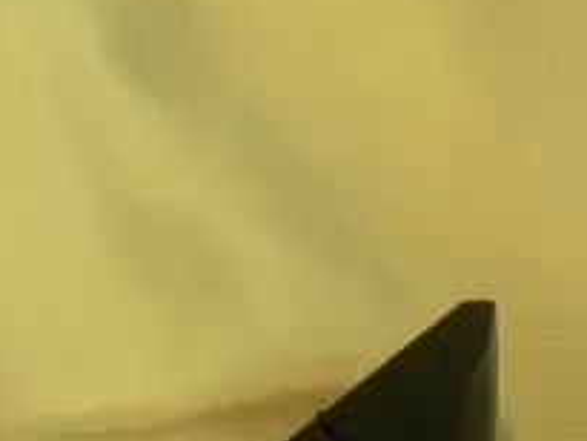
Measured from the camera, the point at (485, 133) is 17 cm away.
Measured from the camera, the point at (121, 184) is 18 cm away.
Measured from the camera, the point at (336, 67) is 19 cm away.
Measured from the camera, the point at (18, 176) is 19 cm away.
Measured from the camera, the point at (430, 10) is 19 cm away.
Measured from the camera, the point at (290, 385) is 16 cm away.
